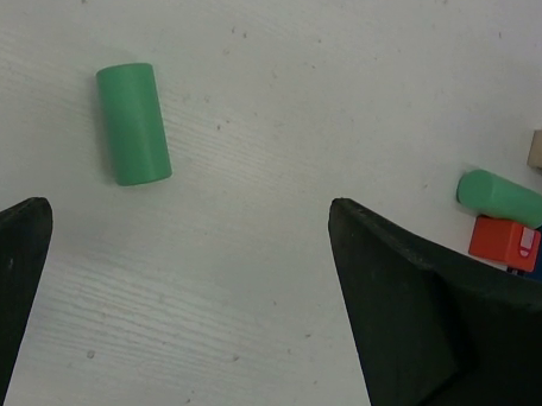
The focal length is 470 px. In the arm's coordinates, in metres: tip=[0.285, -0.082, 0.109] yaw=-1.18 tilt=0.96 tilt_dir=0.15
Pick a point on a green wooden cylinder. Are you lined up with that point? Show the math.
Green wooden cylinder: pixel (133, 125)
Where the gripper would land if it went straight down: (125, 214)
Offset right in the picture ≈ -0.001 m
Offset up in the picture ≈ 0.045 m
Picture right, in the arm's axes = (cos(yaw), sin(yaw)) = (cos(-1.18), sin(-1.18)) = (0.381, -0.925)
Picture up, in the arm's axes = (-sin(yaw), cos(yaw)) = (0.925, 0.381)
Move = offset right × picture right + offset up × picture up = -0.001 × (0.381, -0.925) + 0.045 × (0.925, 0.381) = (0.041, 0.018) m
Target = tip + move = (0.285, -0.082) + (0.041, 0.018) = (0.326, -0.064) m
Distance to move = √(0.041² + 0.018²) = 0.045 m
Lined up (within 0.02 m)? 0.045 ≥ 0.02, so no
